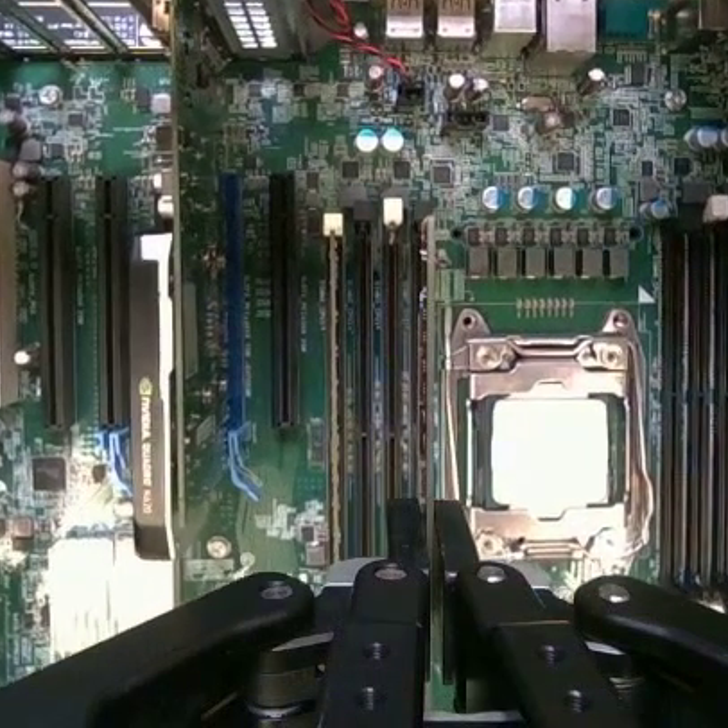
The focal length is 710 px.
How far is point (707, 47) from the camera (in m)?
0.260
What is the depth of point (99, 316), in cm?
24.8
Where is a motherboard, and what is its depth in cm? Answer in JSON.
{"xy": [278, 298], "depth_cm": 25.6}
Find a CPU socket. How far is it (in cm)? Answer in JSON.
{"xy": [546, 406], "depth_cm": 25.6}
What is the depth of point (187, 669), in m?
0.085
